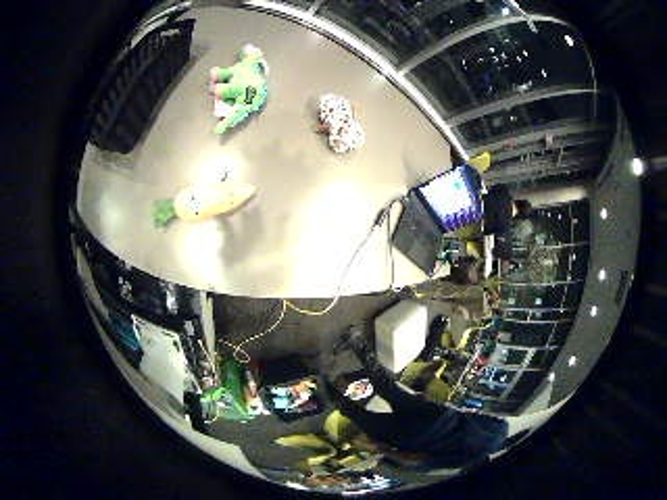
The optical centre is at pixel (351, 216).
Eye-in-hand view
[request] Which of these two is further from the camera: the surface at (265, 228), the surface at (486, 186)?
[reply] The surface at (486, 186)
[request] how far away is the surface at (355, 269) from the camera in this shot
Answer in cm. No need to be exact. Say it as you would aloud.
[reply] Forty-four centimetres
[request] Depth reading at the surface at (238, 157), in cm? No need to be exact. Say it as you would aloud.
[reply] Twenty-eight centimetres
